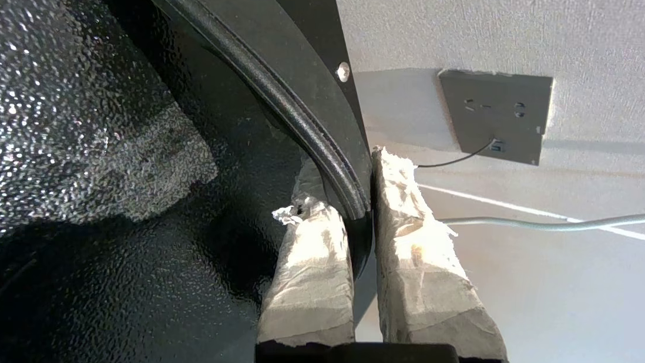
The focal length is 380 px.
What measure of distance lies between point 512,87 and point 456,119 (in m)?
0.075

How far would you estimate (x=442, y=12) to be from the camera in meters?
0.260

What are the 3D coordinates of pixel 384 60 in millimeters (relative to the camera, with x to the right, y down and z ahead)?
(56, -108, 333)

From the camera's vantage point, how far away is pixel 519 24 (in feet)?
0.819

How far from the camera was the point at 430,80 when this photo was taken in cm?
34.0

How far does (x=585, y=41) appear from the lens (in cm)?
24.6

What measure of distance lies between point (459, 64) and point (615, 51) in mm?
104

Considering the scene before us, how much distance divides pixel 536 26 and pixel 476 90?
82 mm

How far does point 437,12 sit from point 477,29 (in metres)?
0.032

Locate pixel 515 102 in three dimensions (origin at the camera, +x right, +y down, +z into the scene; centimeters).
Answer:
(17.0, -6.9, 32.4)

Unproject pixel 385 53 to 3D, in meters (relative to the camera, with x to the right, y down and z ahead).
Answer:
(0.055, -0.111, 0.323)

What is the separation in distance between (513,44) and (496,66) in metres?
0.028

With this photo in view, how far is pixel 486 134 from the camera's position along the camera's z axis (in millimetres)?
386

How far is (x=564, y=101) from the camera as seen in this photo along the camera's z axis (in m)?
0.309

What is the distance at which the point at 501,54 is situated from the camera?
0.282 meters

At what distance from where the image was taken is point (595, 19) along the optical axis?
227 millimetres

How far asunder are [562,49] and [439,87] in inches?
4.18

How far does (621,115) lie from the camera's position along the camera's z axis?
30.2 centimetres
